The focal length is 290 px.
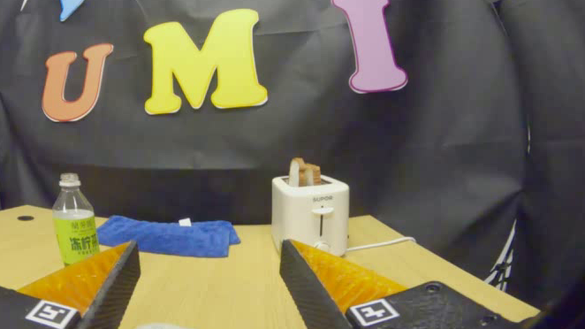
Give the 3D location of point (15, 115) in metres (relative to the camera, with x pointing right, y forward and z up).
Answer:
(-1.017, 0.652, 0.167)

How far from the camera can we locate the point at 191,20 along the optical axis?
26.97 inches

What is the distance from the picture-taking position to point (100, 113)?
689mm

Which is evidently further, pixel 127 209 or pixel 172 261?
pixel 127 209

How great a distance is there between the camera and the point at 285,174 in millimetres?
704

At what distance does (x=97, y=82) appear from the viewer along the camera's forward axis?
68.8 cm

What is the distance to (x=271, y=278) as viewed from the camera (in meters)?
0.45

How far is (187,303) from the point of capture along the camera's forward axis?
343 millimetres

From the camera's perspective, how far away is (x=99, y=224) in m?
0.62

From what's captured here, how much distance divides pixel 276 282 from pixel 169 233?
0.31 meters

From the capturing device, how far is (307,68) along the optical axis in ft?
2.20

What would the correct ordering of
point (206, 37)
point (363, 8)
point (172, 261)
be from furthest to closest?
point (206, 37) > point (363, 8) > point (172, 261)

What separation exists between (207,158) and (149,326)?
1.657 feet

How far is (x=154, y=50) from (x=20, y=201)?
2.781ft

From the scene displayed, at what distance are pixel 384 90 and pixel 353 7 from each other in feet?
0.85

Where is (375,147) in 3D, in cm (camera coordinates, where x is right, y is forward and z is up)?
(21.2, 69.6, 4.2)

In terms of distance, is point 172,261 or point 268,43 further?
point 268,43

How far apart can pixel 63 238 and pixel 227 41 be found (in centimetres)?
66.6

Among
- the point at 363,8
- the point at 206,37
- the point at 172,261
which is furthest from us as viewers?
the point at 206,37

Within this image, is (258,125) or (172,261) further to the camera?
(258,125)

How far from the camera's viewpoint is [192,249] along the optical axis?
53.6 centimetres

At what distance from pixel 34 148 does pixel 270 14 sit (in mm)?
957

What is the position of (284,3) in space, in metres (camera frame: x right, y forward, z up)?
(0.006, 0.671, 0.502)
